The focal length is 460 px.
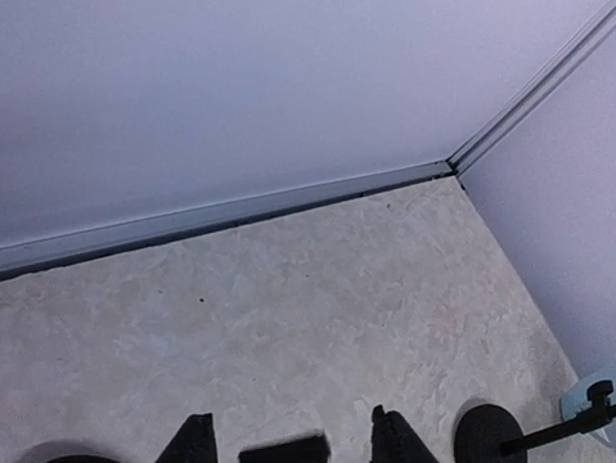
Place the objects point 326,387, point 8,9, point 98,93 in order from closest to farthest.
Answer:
point 8,9 → point 98,93 → point 326,387

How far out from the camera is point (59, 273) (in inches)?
12.16

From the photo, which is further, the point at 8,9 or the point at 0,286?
the point at 0,286

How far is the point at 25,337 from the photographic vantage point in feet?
0.89

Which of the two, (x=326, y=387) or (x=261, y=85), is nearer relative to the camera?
(x=261, y=85)

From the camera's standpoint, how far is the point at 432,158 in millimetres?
706

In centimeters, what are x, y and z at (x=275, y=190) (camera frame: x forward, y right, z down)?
(48.8, -3.5, -4.4)

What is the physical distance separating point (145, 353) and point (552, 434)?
377 mm

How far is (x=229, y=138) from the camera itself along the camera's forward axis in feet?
1.16

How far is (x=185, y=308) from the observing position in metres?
0.35

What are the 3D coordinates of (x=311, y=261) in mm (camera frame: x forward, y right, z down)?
(452, 4, 30)

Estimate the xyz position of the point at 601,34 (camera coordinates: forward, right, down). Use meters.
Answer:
(0.525, 0.433, -0.281)

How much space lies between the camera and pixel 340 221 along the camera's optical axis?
504mm

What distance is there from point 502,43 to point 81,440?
0.55 metres

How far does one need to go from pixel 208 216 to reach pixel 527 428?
0.46 metres

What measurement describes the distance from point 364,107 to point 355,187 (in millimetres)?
151

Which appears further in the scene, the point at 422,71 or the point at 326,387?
the point at 422,71

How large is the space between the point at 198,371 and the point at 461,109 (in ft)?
1.54

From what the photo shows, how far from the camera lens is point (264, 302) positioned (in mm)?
396

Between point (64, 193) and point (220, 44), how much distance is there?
15.6 centimetres

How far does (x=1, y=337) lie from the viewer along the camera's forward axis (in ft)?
0.85

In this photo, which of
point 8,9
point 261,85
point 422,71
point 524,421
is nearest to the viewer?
point 8,9

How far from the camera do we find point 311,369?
384 mm
